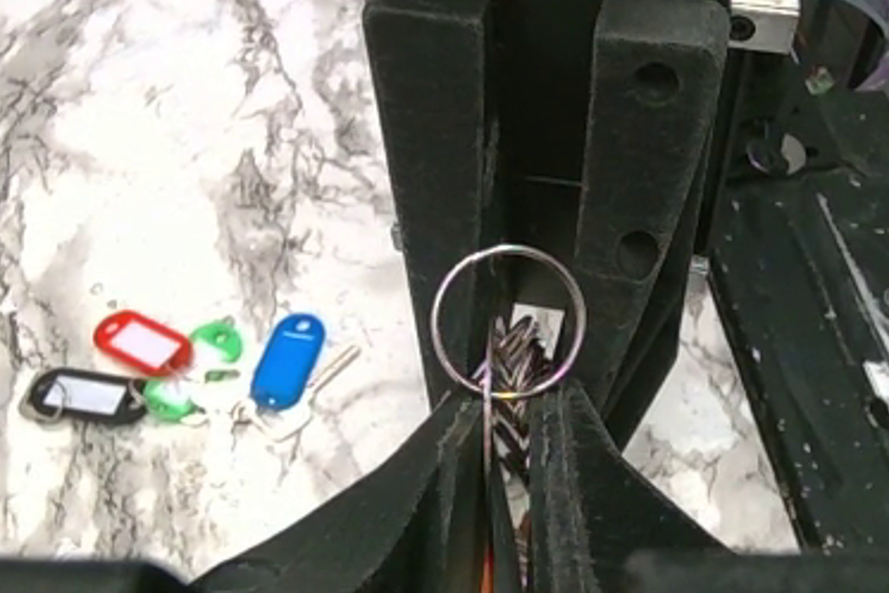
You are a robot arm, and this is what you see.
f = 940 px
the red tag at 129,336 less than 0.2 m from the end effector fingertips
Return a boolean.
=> false
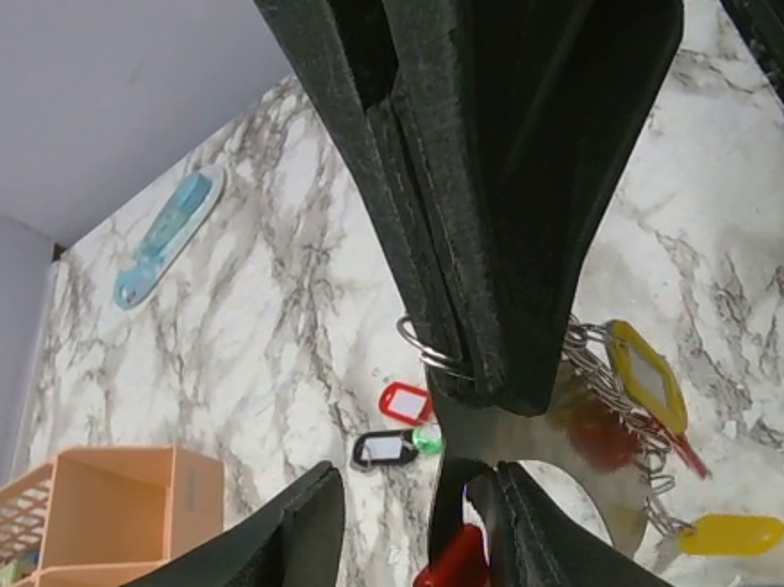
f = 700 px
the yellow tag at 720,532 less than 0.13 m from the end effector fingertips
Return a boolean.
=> false
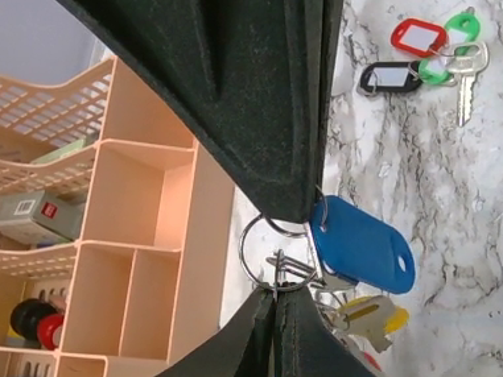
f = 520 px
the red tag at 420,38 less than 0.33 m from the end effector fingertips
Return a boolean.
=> true
